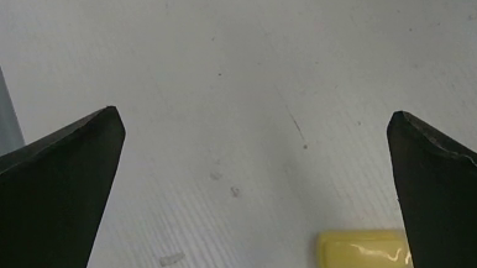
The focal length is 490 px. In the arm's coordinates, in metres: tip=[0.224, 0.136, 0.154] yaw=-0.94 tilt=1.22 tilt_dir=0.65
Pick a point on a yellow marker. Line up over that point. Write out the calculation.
Yellow marker: pixel (346, 253)
Going straight down, the gripper lands at: (278, 177)
Error right in the image ≈ 0.037 m
Error up in the image ≈ -0.041 m
Image right, in the arm's axes = (cos(yaw), sin(yaw)) = (cos(-0.94), sin(-0.94)) = (0.590, -0.808)
Image up, in the arm's axes = (-sin(yaw), cos(yaw)) = (0.808, 0.590)
Move = error right · image right + error up · image up = 0.037 · (0.590, -0.808) + (-0.041) · (0.808, 0.590) = (-0.011, -0.054) m
New position = tip + move = (0.224, 0.136) + (-0.011, -0.054) = (0.213, 0.082) m
Distance to move = √((-0.011)² + (-0.054)²) = 0.055 m
Already lined up (within 0.02 m)? 0.055 ≥ 0.02, so no
